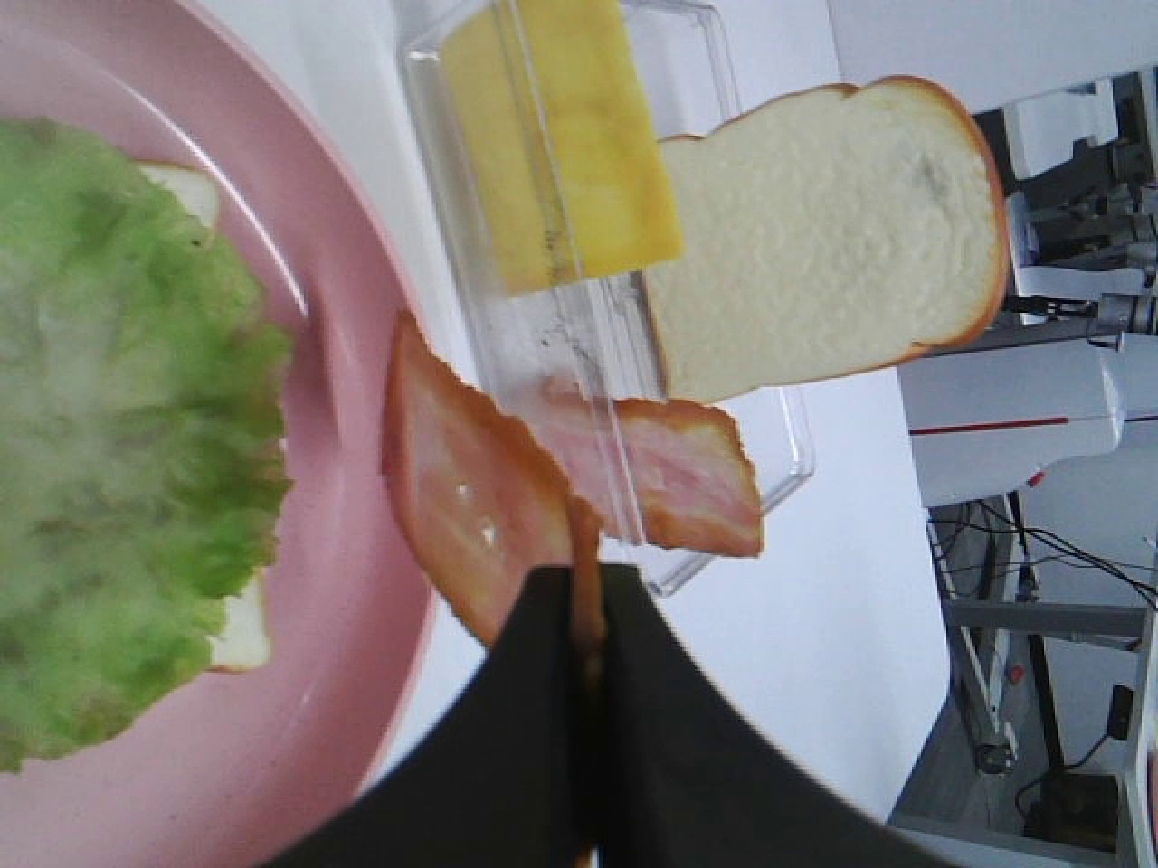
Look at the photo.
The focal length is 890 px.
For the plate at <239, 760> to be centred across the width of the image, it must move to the right.
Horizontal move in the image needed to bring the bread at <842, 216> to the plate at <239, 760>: left.
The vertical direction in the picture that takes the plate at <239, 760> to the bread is up.
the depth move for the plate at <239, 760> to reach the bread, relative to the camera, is farther
